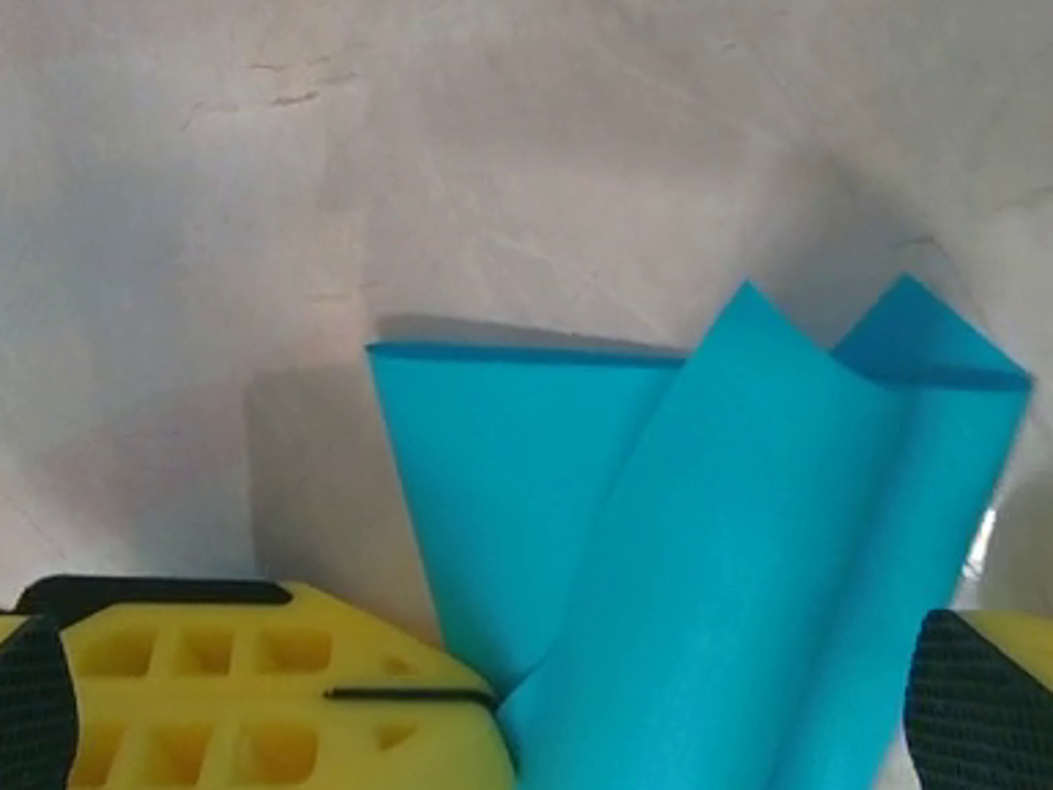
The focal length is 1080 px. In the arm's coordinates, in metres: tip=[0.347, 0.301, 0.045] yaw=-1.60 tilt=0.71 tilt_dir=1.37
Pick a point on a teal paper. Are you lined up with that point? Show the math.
Teal paper: pixel (723, 534)
Where the gripper would land if lowered straight down: (651, 532)
Error right in the picture ≈ 0.009 m
Error up in the picture ≈ 0.004 m
Picture right, in the arm's axes = (cos(yaw), sin(yaw)) = (cos(-1.60), sin(-1.60)) = (-0.029, -1.000)
Picture up, in the arm's axes = (-sin(yaw), cos(yaw)) = (1.000, -0.029)
Move = error right * picture right + error up * picture up = 0.009 * (-0.029, -1.000) + 0.004 * (1.000, -0.029) = (0.004, -0.009) m
Target = tip + move = (0.347, 0.301) + (0.004, -0.009) = (0.351, 0.292) m
Distance to move = sqrt(0.004^2 + (-0.009)^2) = 0.010 m
Lined up (within 0.02 m)? 0.010 < 0.02, so yes
